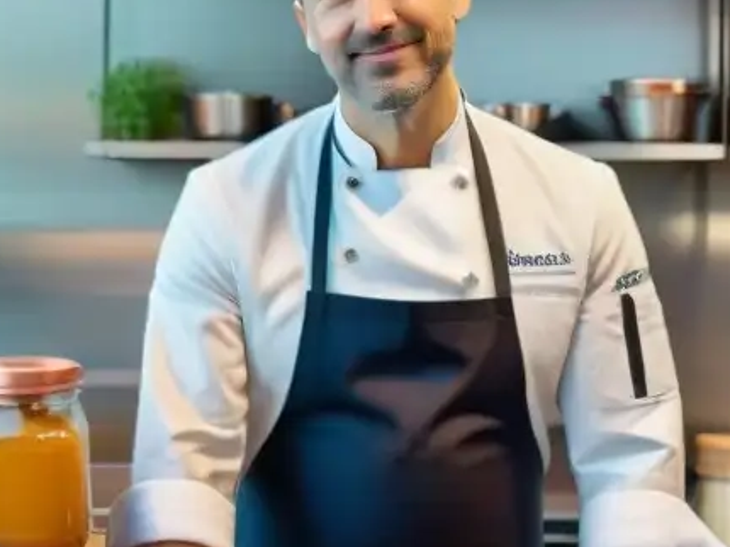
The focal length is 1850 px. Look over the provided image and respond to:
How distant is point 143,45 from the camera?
160 inches

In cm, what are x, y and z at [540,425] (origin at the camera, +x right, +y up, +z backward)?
(24, -20, -248)

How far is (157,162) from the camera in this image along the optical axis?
4.08 metres

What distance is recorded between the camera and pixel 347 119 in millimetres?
2384

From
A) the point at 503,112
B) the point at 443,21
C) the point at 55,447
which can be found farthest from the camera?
the point at 503,112

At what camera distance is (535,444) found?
2.48m

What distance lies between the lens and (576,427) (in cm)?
242

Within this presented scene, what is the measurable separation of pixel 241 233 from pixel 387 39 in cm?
37

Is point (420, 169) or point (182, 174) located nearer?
point (420, 169)

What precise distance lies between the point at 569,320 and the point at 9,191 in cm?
201

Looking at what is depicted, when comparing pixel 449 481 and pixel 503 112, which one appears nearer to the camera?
pixel 449 481

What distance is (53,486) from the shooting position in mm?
1780

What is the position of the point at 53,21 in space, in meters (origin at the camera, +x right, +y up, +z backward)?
(-0.69, 0.56, -4.10)

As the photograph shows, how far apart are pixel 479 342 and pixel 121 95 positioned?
1.61 metres

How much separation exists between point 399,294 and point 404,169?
0.54ft

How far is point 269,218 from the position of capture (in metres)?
2.40

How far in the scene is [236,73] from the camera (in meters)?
4.07

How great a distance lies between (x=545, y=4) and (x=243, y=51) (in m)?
0.67

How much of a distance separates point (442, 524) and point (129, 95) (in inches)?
65.5

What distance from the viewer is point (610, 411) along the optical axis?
7.83ft

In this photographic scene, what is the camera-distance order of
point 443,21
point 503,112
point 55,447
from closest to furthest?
point 55,447 → point 443,21 → point 503,112

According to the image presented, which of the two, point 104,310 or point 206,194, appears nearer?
point 206,194

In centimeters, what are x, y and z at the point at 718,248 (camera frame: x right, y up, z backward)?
(77, 5, -403)
